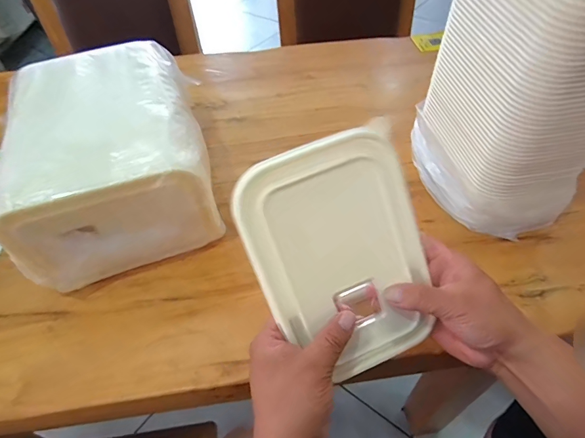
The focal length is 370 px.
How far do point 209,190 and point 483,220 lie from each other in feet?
1.10

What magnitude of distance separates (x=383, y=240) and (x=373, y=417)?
892 mm

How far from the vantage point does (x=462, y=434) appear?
938 millimetres

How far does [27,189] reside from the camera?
35.6cm

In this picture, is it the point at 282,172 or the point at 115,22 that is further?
the point at 115,22

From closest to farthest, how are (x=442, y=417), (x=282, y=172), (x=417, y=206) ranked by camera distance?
(x=282, y=172) → (x=417, y=206) → (x=442, y=417)

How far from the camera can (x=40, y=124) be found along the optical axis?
0.42m

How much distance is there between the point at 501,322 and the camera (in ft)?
0.95

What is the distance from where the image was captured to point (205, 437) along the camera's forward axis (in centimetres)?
60.7

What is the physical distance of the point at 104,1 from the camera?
3.617 feet

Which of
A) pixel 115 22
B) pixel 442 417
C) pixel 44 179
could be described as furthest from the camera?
pixel 115 22

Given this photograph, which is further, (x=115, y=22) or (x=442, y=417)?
(x=115, y=22)

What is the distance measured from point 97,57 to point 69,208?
0.909ft

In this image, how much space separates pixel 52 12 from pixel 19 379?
3.715 ft

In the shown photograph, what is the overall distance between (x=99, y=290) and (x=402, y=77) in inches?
25.56

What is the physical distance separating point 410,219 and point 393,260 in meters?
0.04

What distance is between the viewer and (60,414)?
0.36 m

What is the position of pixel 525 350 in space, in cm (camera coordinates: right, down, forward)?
(18.6, 10.5, 29.1)

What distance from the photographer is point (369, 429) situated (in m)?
0.99

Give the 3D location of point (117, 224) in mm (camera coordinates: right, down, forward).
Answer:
(-184, 6, 397)

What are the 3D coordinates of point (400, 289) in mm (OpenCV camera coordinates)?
(91, 59, 309)

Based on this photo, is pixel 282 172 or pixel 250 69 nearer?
pixel 282 172

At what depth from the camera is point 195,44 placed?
3.911 ft
